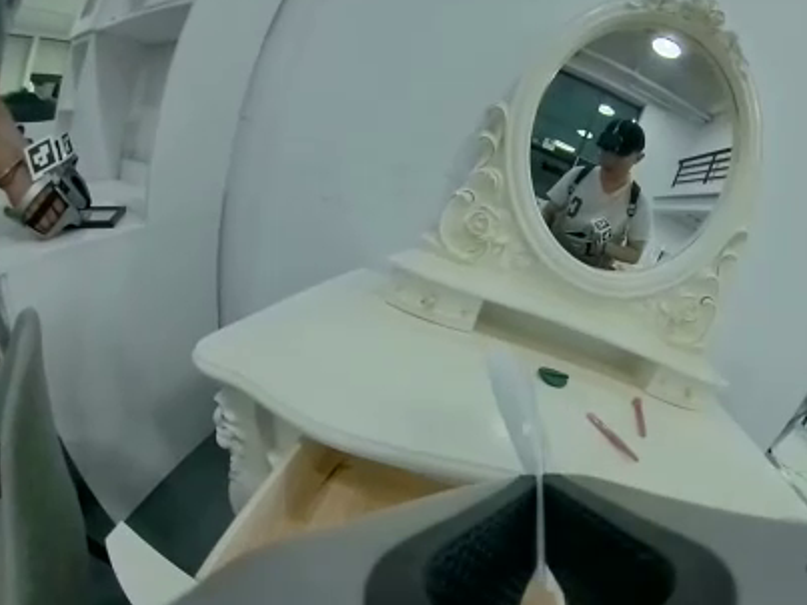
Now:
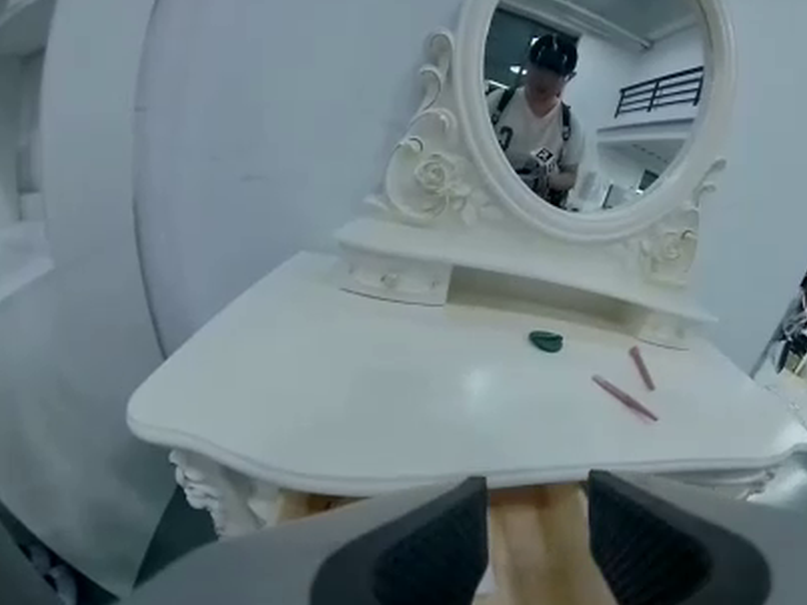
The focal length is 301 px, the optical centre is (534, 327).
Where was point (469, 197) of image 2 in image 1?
[507, 245]
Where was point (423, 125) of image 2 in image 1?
[476, 180]
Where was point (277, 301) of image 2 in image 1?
[333, 302]
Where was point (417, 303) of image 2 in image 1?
[448, 326]
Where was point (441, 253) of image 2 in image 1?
[476, 288]
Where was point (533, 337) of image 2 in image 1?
[541, 372]
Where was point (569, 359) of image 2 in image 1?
[571, 396]
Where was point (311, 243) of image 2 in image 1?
[370, 263]
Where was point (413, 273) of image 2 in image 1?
[449, 300]
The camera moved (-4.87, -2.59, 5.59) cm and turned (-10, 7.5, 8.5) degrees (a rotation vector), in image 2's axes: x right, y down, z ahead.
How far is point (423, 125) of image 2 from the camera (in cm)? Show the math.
Same point in image 1: (476, 180)
Lens distortion: too large to triangulate
Depth by eye: about 42.6 cm
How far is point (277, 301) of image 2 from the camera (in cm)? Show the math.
Same point in image 1: (333, 302)
Lens distortion: too large to triangulate
Depth by eye: about 34.9 cm
